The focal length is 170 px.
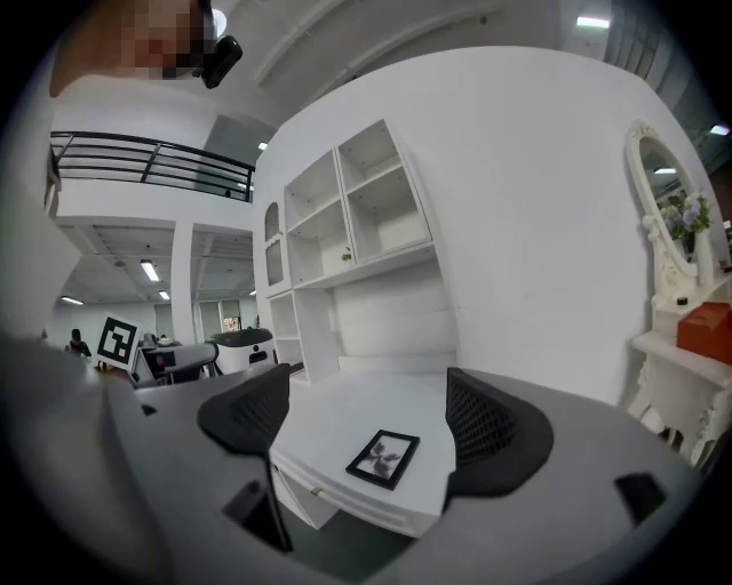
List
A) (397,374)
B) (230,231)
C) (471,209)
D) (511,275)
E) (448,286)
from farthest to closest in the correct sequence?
1. (230,231)
2. (397,374)
3. (471,209)
4. (511,275)
5. (448,286)

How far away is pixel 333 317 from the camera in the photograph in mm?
1087

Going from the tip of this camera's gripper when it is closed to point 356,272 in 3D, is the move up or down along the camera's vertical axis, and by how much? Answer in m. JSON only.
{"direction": "up", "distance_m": 0.114}

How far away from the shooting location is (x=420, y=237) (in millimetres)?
733

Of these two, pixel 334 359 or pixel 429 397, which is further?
pixel 334 359

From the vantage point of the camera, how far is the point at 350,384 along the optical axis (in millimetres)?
741

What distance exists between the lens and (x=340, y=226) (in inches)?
36.54

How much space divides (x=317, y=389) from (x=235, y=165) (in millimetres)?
3277

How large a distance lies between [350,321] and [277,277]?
0.49 meters

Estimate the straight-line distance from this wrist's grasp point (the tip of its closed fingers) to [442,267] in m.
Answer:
0.45

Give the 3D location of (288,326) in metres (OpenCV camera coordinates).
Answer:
(-0.481, 0.245, 1.015)

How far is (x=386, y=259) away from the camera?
592 millimetres

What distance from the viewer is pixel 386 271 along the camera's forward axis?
0.86 m

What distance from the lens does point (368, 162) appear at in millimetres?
825

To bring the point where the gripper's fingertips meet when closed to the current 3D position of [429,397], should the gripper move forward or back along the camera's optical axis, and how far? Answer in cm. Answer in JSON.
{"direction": "forward", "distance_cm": 41.1}

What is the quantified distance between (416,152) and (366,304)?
2.786 feet

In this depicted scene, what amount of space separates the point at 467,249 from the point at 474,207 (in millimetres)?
183

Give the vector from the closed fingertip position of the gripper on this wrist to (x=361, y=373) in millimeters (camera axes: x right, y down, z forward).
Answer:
(-13, 407, 759)

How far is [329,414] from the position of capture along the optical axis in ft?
1.68

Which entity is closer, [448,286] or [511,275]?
[448,286]

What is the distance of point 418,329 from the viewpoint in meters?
0.78

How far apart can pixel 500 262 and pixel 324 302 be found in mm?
895

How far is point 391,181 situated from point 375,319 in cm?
66.3

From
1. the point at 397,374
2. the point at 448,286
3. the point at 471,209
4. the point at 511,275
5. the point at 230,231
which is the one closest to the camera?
the point at 448,286

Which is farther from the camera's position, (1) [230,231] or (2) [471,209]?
(1) [230,231]

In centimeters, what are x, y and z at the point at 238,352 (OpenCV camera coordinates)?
(-97.2, 50.1, 109.9)

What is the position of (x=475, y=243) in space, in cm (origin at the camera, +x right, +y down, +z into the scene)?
(44.0, -17.4, 61.6)
